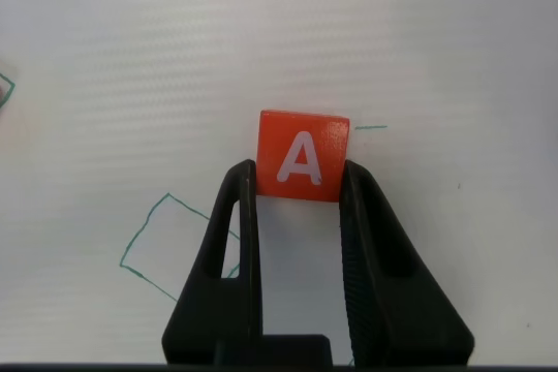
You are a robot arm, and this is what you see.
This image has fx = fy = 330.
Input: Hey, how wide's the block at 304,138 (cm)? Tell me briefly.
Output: The block at 304,138: about 2.9 centimetres.
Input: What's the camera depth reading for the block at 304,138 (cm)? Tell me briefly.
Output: About 10.9 centimetres.
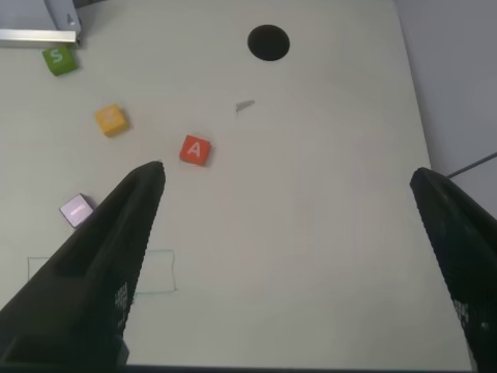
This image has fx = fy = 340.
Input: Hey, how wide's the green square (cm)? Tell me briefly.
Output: The green square: about 3.1 centimetres.
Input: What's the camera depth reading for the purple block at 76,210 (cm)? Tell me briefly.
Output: About 38.2 centimetres.
